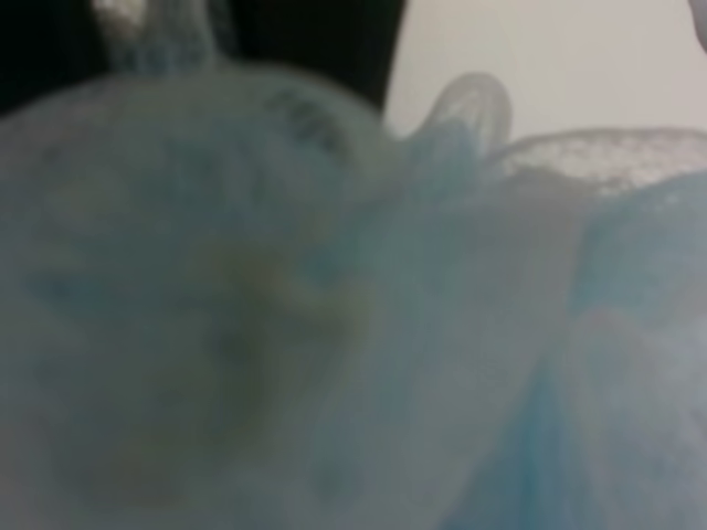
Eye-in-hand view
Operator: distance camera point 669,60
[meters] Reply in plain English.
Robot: Approximately 0.460 m.
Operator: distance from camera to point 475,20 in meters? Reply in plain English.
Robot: It's about 0.469 m away.
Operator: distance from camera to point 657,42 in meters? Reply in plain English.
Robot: Roughly 0.465 m from the viewpoint.
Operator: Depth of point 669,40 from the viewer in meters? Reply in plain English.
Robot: Close to 0.468 m.
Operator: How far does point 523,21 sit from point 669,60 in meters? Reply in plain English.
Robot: I get 0.101 m.
